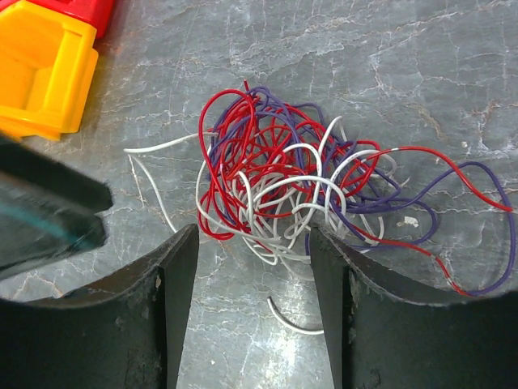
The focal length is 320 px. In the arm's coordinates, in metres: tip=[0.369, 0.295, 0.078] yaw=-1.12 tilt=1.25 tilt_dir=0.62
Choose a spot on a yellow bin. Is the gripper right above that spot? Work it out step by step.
Yellow bin: at (36, 53)
Where the gripper would land: (270, 240)
Gap right in the picture ≈ -0.313 m
Gap up in the picture ≈ 0.264 m
Picture right, in the arm's axes = (cos(yaw), sin(yaw)) = (cos(-1.12), sin(-1.12)) = (0.436, -0.900)
Picture up, in the arm's axes = (-sin(yaw), cos(yaw)) = (0.900, 0.436)
Move = gap right × picture right + gap up × picture up = -0.313 × (0.436, -0.900) + 0.264 × (0.900, 0.436) = (0.101, 0.397) m
Target = tip + move = (0.369, 0.295) + (0.101, 0.397) = (0.470, 0.692) m
Distance to move = √(0.101² + 0.397²) = 0.410 m
Lined up (within 0.02 m)? 0.410 ≥ 0.02, so no
